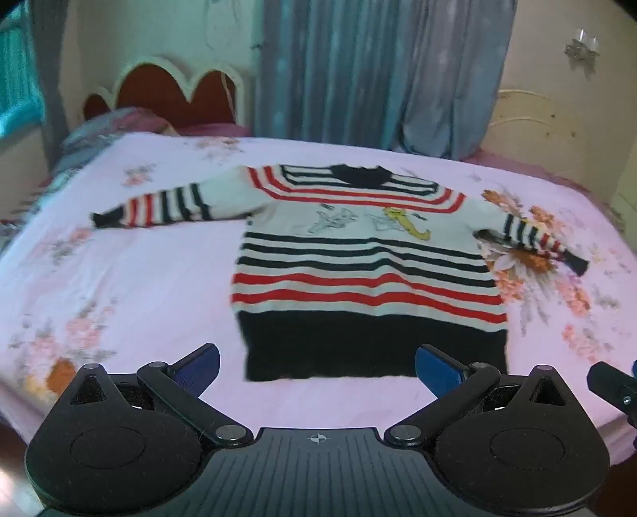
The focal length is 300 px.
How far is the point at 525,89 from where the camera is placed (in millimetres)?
1300

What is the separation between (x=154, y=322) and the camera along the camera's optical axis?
33.7 cm

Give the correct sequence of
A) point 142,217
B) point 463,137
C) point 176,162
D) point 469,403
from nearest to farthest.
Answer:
point 469,403, point 142,217, point 176,162, point 463,137

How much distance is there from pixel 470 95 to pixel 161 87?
1966mm

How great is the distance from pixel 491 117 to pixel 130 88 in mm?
2392

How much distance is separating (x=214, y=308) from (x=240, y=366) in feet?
0.303

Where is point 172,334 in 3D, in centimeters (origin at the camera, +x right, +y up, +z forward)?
(-17.8, -7.4, 33.0)

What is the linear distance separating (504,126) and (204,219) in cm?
196.1

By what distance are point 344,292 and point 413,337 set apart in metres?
0.109

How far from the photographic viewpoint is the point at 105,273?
1.268ft

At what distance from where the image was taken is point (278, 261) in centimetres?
43.9

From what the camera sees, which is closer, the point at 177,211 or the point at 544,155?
the point at 177,211

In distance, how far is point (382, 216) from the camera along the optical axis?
0.550m

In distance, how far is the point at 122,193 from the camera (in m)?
0.553

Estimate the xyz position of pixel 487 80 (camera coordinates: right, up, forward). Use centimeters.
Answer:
(102.6, 117.9, 130.3)

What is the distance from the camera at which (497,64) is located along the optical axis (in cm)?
120.9

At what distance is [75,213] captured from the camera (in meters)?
0.492

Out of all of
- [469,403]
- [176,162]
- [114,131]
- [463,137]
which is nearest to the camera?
[469,403]

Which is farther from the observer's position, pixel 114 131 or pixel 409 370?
pixel 114 131

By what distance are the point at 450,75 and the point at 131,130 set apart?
71.43 inches

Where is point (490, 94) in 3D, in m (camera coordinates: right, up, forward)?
(1.052, 1.100, 1.348)

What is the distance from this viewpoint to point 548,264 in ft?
1.623

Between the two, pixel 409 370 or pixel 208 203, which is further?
pixel 208 203
